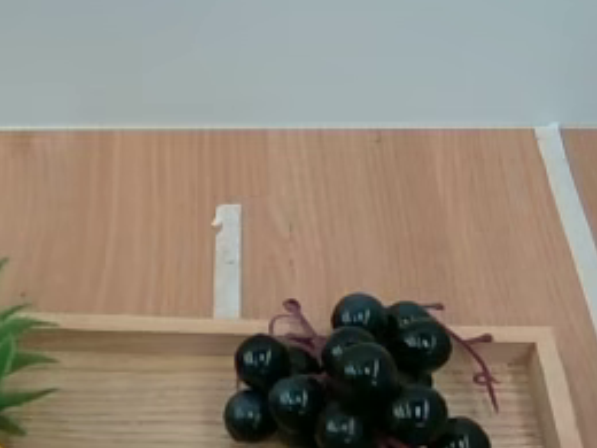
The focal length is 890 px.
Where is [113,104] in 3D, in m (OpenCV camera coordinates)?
(-0.098, -0.063, 0.473)

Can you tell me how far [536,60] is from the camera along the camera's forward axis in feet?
1.549

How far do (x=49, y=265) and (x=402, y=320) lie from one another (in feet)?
0.564

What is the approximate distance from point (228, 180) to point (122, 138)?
0.213 feet

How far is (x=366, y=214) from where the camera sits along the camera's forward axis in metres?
0.448

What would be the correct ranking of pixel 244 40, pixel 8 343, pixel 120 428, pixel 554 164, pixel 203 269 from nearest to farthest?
1. pixel 8 343
2. pixel 120 428
3. pixel 203 269
4. pixel 244 40
5. pixel 554 164

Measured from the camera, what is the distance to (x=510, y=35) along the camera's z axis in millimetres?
460

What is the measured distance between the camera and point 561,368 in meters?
0.360

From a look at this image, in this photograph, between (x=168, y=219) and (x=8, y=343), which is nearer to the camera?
(x=8, y=343)

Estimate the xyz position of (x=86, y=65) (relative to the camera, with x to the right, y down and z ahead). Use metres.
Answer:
(-0.108, -0.080, 0.455)

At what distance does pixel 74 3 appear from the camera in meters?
0.430

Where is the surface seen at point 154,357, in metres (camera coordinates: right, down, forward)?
(-0.060, 0.056, 0.367)

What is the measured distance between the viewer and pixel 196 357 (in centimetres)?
36.8

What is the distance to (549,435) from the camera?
0.345m

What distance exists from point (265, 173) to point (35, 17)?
13.6 centimetres

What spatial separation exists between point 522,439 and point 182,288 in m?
0.159

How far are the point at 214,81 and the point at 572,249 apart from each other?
0.191 metres

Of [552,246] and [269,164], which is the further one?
[269,164]

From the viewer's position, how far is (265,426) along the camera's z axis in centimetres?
32.3

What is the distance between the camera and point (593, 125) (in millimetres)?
502

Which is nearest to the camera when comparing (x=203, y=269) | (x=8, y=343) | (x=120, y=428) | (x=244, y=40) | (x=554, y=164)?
(x=8, y=343)

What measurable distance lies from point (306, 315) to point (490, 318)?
0.080 metres

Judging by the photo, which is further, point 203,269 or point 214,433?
point 203,269
